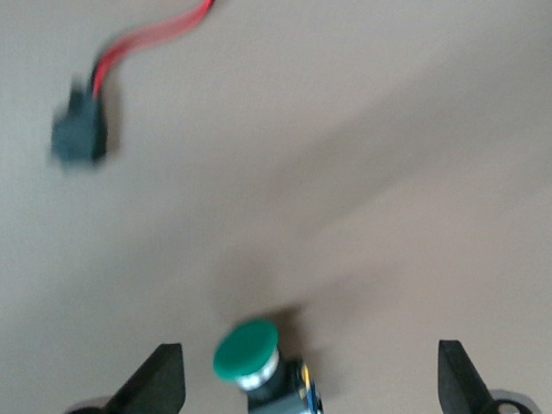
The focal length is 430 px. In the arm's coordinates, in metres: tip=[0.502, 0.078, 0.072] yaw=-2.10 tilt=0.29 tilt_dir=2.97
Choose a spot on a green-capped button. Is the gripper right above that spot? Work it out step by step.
Green-capped button: pixel (248, 350)
Going straight down, the gripper lands at: (306, 248)
Gap right in the picture ≈ -0.034 m
Gap up in the picture ≈ -0.047 m
Picture right, in the arm's axes = (cos(yaw), sin(yaw)) = (cos(-2.10), sin(-2.10)) = (-0.505, -0.863)
Picture up, in the arm's axes = (-sin(yaw), cos(yaw)) = (0.863, -0.505)
Move = gap right * picture right + gap up * picture up = -0.034 * (-0.505, -0.863) + (-0.047) * (0.863, -0.505) = (-0.023, 0.053) m
Goal = tip + move = (0.502, 0.078) + (-0.023, 0.053) = (0.479, 0.131) m
Distance to move = sqrt((-0.023)^2 + 0.053^2) = 0.058 m
Lined up (within 0.02 m)? 0.058 >= 0.02, so no
